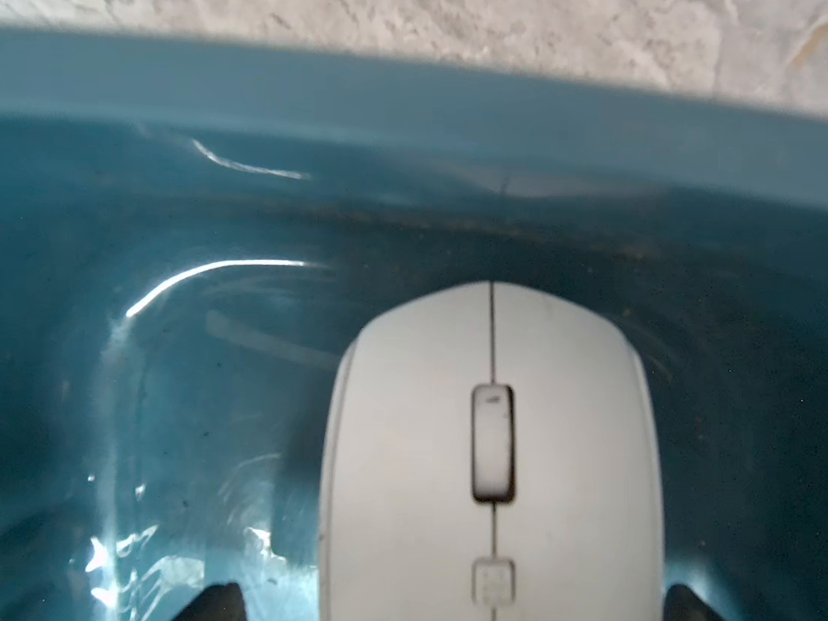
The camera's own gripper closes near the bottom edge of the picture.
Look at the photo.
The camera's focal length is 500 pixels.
<question>how far is the white mouse located at x=457, y=398 away from the gripper tips
Options: 0.047 metres | 0.081 metres</question>
<answer>0.047 metres</answer>
